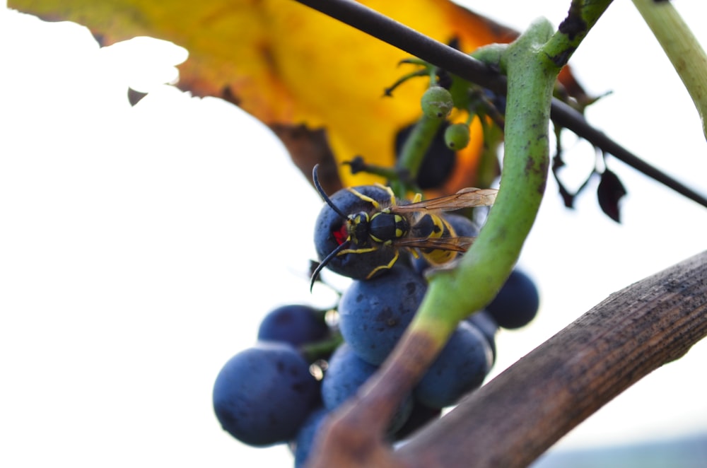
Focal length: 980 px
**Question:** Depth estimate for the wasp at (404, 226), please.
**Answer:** About 4.6 inches

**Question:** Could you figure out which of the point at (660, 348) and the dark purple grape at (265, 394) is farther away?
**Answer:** The dark purple grape at (265, 394)

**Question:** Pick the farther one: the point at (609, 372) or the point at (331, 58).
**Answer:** The point at (331, 58)

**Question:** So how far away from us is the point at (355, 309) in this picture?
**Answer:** About 4.8 inches

